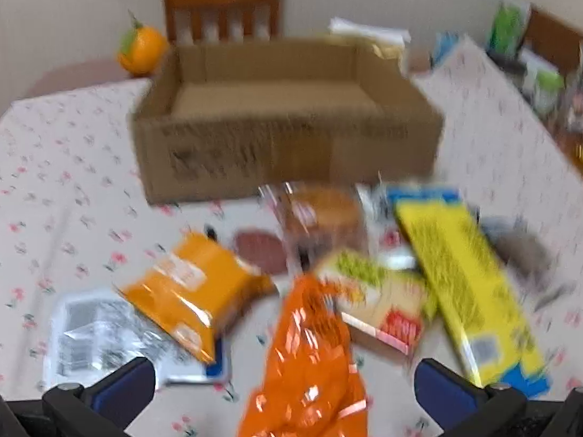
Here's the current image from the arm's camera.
1. Which way, left or right in the image, would the long yellow pack at (467, 277) be shoved if the small orange pack at (194, 290) were pushed straight into it?
Right
2. Scanning the photo from right to left, which object comes up first: the small orange pack at (194, 290) or the pale cracker pack at (376, 301)?
The pale cracker pack
3. Would swinging the camera right bring the silver packet at (98, 336) closer to the middle of the image?
No
4. Sweeping a sheet leftward across the whole view, which ends up covered last: the long yellow pack at (467, 277) or the pale cracker pack at (376, 301)?
The pale cracker pack
5. In normalised coordinates running from -1 at the right edge to +1 at the left edge, is the silver packet at (98, 336)'s horizontal coordinate negative or positive?
Positive
